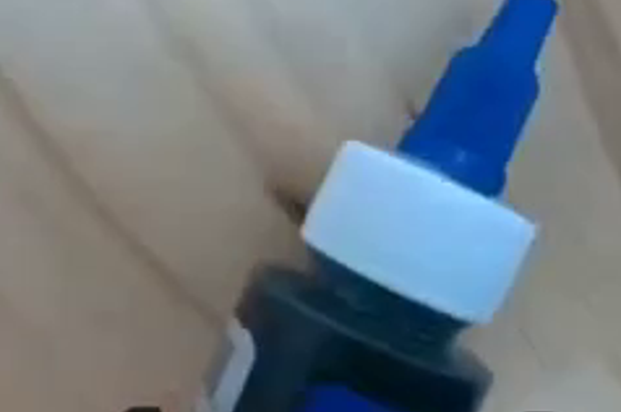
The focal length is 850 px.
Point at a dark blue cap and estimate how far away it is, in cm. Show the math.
Pixel: (468, 126)
Opposite edges: (450, 62), (534, 104)
Apparent size = √((534 - 450)² + (104 - 62)²) = 94 px
True size ≈ 1.1 cm
Depth = focal length × true size / apparent size = 850 × 1.1 / 94 = 9.9 cm
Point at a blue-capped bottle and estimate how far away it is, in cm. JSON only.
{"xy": [348, 387], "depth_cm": 9.2}
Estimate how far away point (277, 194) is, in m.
0.128
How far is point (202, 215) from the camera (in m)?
0.128
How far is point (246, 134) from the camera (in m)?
0.126
